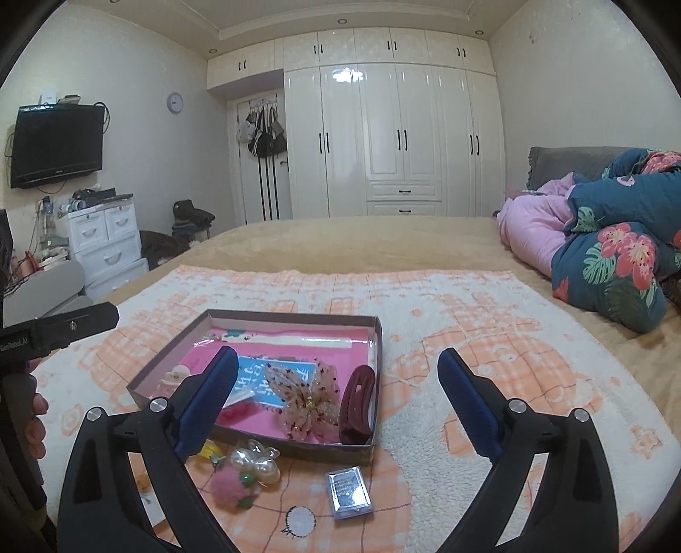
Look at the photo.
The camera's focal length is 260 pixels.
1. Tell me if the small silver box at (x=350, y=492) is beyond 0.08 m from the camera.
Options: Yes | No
Yes
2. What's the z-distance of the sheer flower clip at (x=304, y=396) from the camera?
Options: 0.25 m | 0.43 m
0.25 m
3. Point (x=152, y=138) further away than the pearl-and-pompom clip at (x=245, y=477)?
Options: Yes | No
Yes
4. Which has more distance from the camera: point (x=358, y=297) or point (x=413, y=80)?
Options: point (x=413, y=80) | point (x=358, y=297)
point (x=413, y=80)
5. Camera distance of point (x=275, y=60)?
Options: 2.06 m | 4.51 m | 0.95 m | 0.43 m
2.06 m
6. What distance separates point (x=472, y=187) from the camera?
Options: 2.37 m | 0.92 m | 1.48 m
2.37 m
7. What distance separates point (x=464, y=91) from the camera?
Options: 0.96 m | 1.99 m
1.99 m
